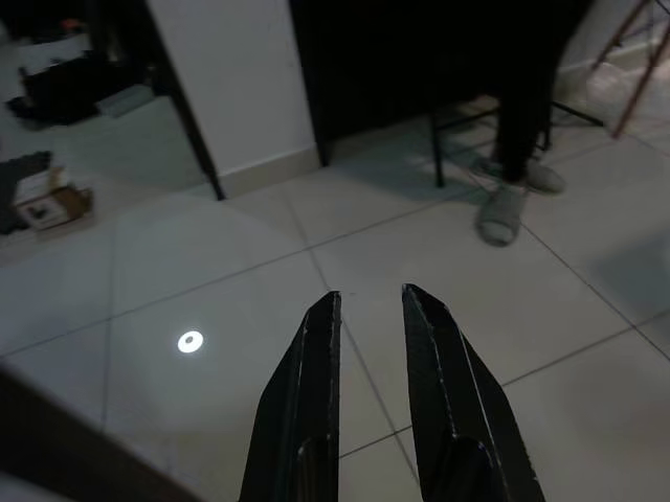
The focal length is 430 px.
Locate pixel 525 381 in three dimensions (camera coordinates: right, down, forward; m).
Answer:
(0.385, 0.273, 0.857)

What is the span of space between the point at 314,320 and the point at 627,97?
173.7cm

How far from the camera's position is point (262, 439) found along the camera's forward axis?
69mm

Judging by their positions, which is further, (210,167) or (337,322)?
(210,167)

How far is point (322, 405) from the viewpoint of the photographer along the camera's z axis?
2.79 inches

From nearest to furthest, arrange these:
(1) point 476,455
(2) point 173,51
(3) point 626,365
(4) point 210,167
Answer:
1. (1) point 476,455
2. (3) point 626,365
3. (2) point 173,51
4. (4) point 210,167

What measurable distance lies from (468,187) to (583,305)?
1.536 feet

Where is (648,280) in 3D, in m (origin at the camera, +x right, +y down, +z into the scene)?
(0.724, 0.077, 0.970)

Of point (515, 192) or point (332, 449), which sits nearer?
point (332, 449)

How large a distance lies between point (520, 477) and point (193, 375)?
3.318ft

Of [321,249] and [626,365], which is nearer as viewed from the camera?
[626,365]

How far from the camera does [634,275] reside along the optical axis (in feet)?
3.223

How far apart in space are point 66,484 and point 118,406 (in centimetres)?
62.4

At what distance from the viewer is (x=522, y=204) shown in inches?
43.74

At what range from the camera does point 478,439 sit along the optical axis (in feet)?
0.217

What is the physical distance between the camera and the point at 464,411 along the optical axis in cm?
7.0

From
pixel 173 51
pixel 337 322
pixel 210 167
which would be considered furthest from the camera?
pixel 210 167

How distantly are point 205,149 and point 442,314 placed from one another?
4.195 feet

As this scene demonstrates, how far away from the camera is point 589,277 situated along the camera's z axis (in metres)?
0.992

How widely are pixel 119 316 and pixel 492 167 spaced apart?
1.143 metres

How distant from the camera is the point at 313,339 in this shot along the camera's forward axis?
8.4 centimetres

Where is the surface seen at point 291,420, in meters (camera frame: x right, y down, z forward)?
(-0.007, 0.028, 0.069)

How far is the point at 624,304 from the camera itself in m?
0.937
